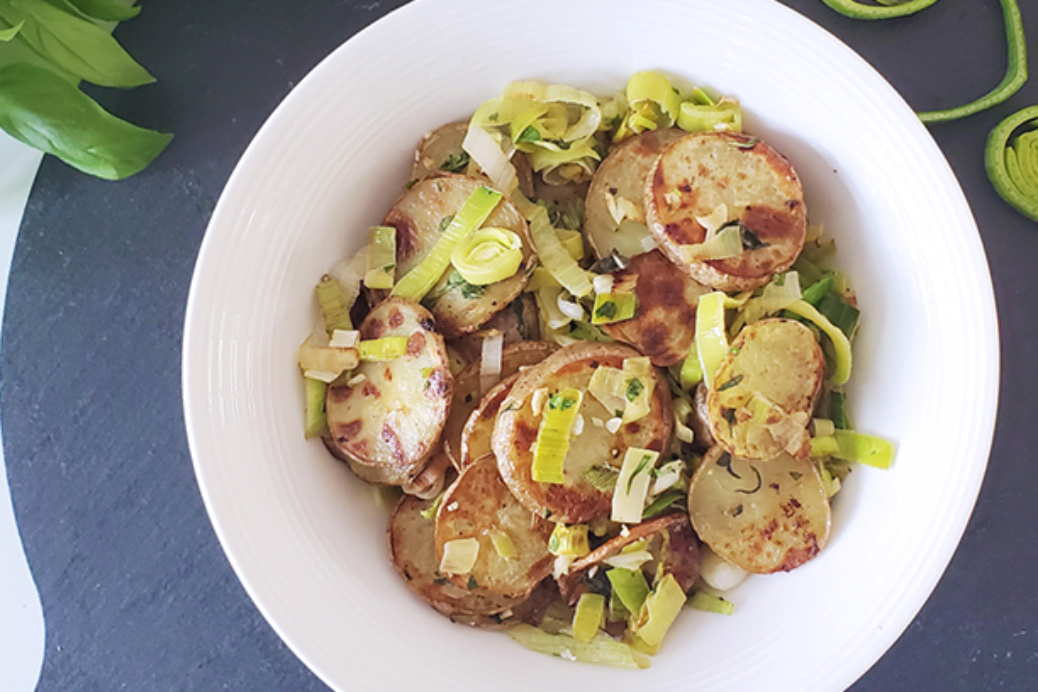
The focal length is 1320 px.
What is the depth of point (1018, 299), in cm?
45.8
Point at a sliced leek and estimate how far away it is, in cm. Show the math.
Location: (448, 245)
Opposite edges: (404, 297), (492, 190)
Size in pixels = sqrt((492 - 404)^2 + (297 - 190)^2) = 139 px
Real size: about 4.2 cm
Depth = focal length * real size / size in pixels = 1320 * 4.2 / 139 = 39.9 cm
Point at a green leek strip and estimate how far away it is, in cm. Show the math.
Location: (579, 648)
Opposite edges: (506, 630), (648, 660)
Size in pixels = sqrt((648 - 506)^2 + (660 - 630)^2) = 145 px
Real size: about 4.5 cm
Depth = focal length * real size / size in pixels = 1320 * 4.5 / 145 = 41.0 cm
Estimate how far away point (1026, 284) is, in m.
0.457
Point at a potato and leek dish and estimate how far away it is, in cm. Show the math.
Location: (594, 367)
Opposite edges: (579, 657), (604, 97)
Size in pixels = sqrt((604 - 579)^2 + (657 - 97)^2) = 561 px
Real size: about 16.9 cm
Depth = focal length * real size / size in pixels = 1320 * 16.9 / 561 = 39.8 cm
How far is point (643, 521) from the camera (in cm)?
39.8
